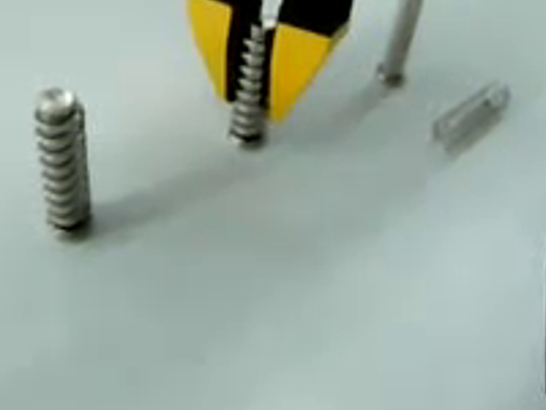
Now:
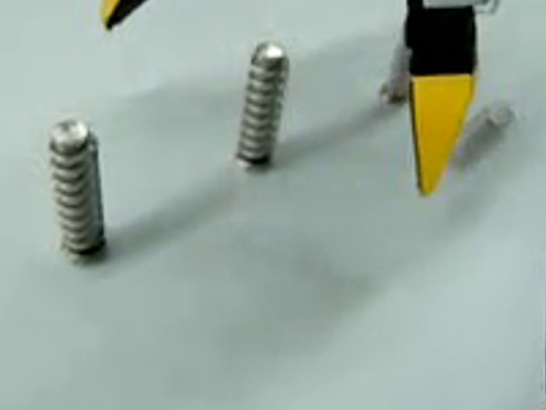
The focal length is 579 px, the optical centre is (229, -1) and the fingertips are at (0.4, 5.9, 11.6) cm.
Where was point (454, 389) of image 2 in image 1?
[448, 379]
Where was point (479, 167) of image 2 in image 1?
[474, 150]
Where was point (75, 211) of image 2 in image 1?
[60, 184]
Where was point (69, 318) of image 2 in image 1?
[59, 297]
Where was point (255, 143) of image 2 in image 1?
[247, 120]
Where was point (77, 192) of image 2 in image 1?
[63, 164]
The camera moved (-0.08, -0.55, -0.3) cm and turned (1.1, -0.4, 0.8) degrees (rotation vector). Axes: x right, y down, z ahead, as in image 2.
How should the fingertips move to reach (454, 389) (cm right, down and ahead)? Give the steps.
In image 1: (448, 379)
Lens distortion: too large to triangulate
Depth by eye: about 14.7 cm
Right of the camera: about 7.3 cm
Down from the camera: about 12.7 cm
Offset = (right, down, depth) - fingertips = (7.3, 12.7, 14.7) - (0.4, 5.9, 11.6) = (6.9, 6.8, 3.1) cm
Between the fingers? no
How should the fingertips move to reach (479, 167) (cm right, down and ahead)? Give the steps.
In image 1: (474, 150)
Lens distortion: too large to triangulate
Depth by eye: about 24.9 cm
Right of the camera: about 11.8 cm
Down from the camera: about 8.0 cm
Offset = (right, down, depth) - fingertips = (11.8, 8.0, 24.9) - (0.4, 5.9, 11.6) = (11.4, 2.1, 13.3) cm
Between the fingers? no
